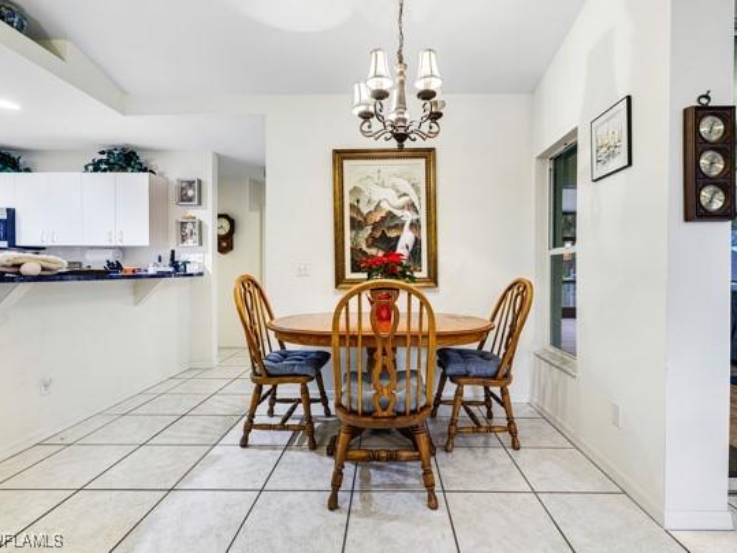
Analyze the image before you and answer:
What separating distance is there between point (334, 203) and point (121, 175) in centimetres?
233

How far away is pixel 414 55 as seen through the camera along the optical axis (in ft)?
8.14

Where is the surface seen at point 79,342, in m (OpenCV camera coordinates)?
(-1.99, 0.46, 2.56)

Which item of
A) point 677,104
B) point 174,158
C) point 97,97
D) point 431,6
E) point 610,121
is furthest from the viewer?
point 174,158

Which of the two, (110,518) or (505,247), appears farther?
(505,247)

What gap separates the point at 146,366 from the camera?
3.27m

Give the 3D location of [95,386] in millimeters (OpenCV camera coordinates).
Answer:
(-1990, 803, 2696)

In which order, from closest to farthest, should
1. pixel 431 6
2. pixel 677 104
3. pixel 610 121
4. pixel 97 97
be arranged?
pixel 677 104
pixel 610 121
pixel 431 6
pixel 97 97

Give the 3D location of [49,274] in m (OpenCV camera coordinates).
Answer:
(-1.69, -0.01, 1.97)

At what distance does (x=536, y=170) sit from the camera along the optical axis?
276 centimetres

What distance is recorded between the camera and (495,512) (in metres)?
1.49

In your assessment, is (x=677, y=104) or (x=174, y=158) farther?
(x=174, y=158)

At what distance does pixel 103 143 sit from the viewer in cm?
373

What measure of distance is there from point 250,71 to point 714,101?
2734 millimetres

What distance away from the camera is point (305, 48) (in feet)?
7.92

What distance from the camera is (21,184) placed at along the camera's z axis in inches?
147

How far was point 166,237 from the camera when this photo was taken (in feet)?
12.8

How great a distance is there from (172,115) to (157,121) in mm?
204

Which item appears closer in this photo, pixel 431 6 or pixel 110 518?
pixel 110 518

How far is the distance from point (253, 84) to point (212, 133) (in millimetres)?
808

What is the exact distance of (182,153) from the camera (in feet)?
12.8

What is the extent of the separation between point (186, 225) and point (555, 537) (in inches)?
156

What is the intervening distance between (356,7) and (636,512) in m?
2.87
